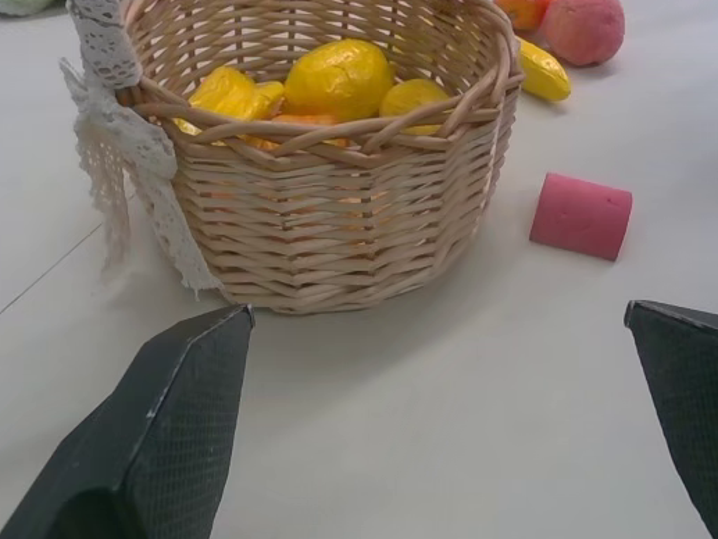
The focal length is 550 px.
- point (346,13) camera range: 36cm
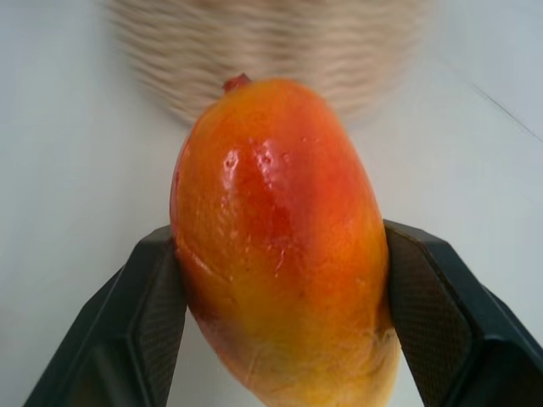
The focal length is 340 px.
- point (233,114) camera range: 7cm
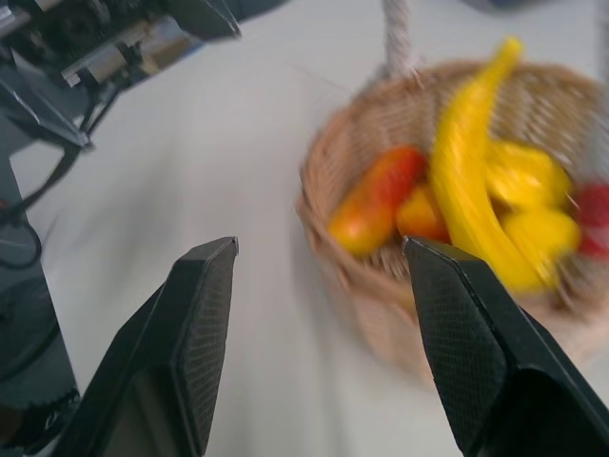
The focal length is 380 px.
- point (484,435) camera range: 6cm
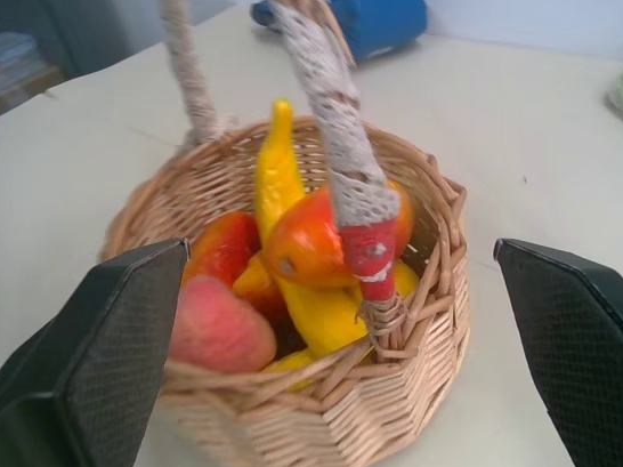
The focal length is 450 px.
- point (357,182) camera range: 11cm
